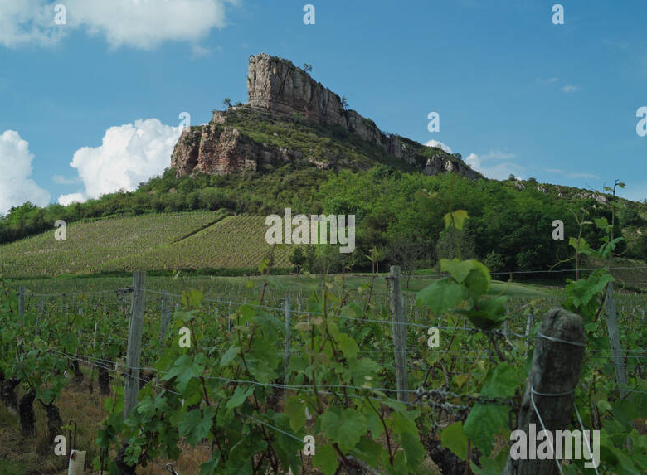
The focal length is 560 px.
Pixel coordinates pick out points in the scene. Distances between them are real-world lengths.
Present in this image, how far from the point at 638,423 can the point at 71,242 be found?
63.9 metres

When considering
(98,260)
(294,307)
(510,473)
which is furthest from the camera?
(98,260)

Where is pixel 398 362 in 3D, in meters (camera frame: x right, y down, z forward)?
(0.59, 0.99, 4.42)

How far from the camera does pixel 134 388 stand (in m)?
4.26

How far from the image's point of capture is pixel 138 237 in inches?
2446

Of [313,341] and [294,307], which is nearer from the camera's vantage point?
[313,341]

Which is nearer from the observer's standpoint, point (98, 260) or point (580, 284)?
point (580, 284)

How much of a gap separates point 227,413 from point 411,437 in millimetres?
957

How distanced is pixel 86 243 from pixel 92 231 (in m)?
6.72

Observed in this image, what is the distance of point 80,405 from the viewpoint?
867cm

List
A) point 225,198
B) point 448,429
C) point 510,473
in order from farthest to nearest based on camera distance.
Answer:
point 225,198
point 448,429
point 510,473

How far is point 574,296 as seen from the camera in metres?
2.46

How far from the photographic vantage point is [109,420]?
3945mm

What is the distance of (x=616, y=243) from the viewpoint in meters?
3.01

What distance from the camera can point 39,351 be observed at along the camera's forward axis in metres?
6.50

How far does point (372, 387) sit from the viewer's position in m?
2.09

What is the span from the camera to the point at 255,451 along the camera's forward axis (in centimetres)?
273

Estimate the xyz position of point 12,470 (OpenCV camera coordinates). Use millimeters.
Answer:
(-3005, 2254, 5263)

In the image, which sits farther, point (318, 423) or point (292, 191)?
point (292, 191)

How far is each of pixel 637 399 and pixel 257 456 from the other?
316 centimetres

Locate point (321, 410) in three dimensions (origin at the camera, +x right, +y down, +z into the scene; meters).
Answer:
(-0.01, 0.72, 2.29)

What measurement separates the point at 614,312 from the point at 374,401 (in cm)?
504

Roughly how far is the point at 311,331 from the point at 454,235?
743mm
